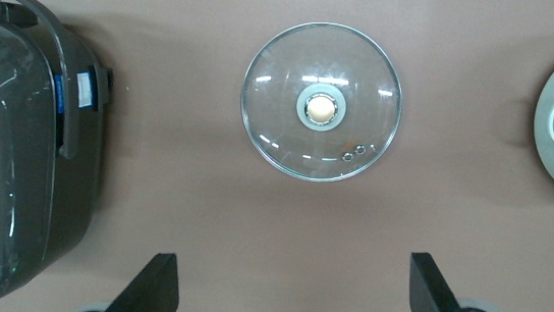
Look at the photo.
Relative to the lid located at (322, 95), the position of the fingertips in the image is lower.
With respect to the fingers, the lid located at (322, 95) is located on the right.
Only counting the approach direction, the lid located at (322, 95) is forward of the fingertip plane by 42 centimeters.
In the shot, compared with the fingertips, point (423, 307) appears lower.
